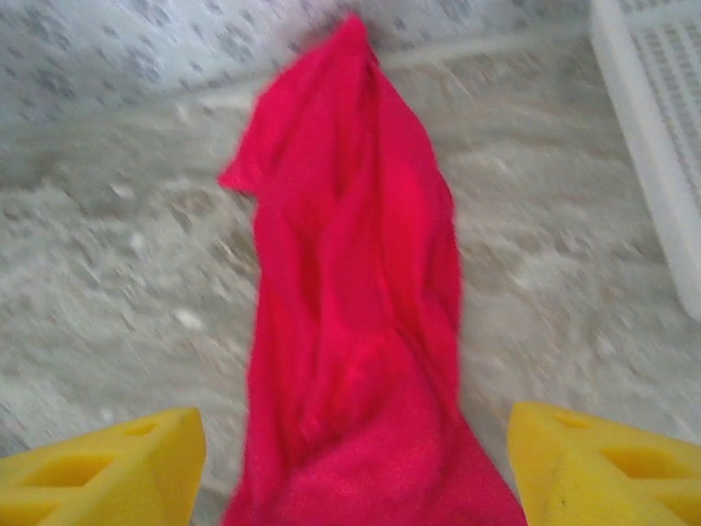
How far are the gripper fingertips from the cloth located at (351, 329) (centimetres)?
roughly 21.8cm
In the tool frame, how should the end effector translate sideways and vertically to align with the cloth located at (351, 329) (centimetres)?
0.1cm left and 10.4cm down
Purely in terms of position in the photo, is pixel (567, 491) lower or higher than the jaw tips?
lower
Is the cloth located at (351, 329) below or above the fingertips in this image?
above
